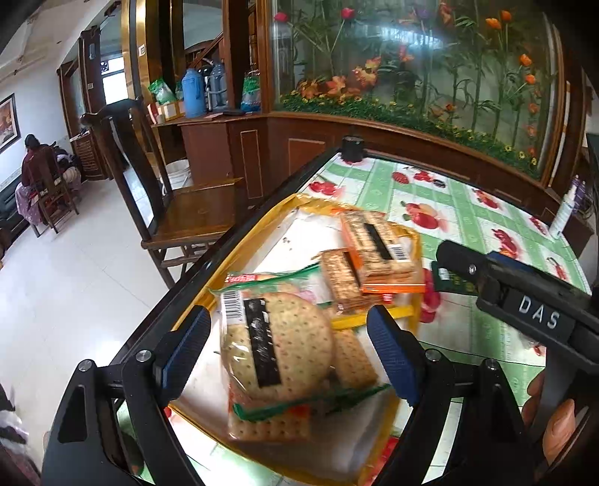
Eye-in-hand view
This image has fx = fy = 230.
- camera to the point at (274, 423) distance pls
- 113 mm
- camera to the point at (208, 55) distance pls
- 1209 mm
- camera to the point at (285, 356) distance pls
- 126 mm
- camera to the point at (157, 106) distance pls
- 1288 mm
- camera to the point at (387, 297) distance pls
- 186 mm
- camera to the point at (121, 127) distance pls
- 560 mm
